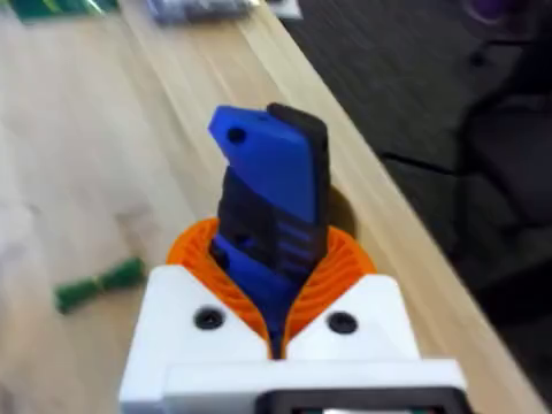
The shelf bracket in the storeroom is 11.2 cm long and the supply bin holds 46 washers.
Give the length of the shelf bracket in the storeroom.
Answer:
11.2 cm
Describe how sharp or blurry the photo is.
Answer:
Rather blurry, especially the background
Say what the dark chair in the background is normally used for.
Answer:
It is used for sitting on.
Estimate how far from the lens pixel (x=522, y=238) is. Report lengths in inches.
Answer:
Around 71.7 inches
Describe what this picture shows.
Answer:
A white and orange gripper holds a blue and black object above a light wooden table, with a small green bundle lying to the left.
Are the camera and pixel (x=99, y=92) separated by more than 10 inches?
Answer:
Yep
